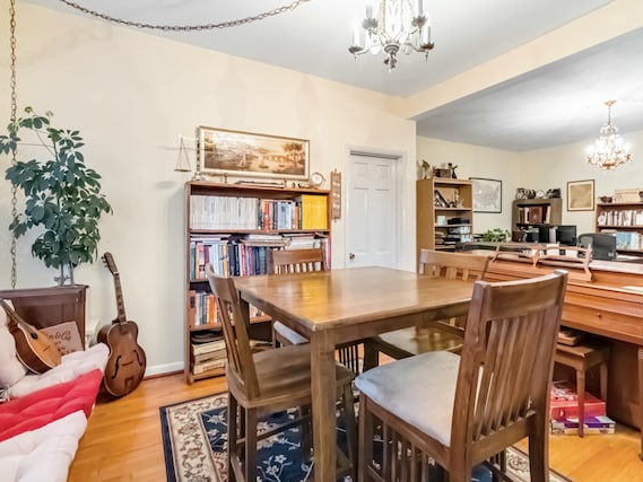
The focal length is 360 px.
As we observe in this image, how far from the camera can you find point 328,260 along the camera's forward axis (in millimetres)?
3225

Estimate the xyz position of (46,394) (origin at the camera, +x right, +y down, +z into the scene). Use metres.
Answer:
(-1.14, 0.64, 1.54)

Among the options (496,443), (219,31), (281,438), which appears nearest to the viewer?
(496,443)

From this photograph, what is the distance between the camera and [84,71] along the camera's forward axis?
254 cm

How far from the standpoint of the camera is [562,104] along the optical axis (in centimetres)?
384

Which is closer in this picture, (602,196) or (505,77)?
(505,77)

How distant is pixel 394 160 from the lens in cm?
392

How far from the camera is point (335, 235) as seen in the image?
349 centimetres

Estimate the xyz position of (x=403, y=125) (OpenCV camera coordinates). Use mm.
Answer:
(906, -1258, 3860)

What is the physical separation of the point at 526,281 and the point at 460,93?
278 cm

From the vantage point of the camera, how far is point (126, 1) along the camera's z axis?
2.29 meters

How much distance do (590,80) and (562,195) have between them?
3.18 meters

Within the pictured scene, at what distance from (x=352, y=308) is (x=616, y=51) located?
121 inches

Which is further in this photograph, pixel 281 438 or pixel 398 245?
pixel 398 245

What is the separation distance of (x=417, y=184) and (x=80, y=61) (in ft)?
12.2

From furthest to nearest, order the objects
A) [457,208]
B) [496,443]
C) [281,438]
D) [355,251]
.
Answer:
[457,208], [355,251], [281,438], [496,443]

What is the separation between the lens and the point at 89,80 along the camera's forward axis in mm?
2550

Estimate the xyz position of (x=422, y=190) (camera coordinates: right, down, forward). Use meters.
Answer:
(1.34, -0.68, 4.69)

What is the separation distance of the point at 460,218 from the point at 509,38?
2.81m

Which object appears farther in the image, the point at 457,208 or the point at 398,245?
the point at 457,208

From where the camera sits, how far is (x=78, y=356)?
6.40 feet

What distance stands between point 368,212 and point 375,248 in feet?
1.31

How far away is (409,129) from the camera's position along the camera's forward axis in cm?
389
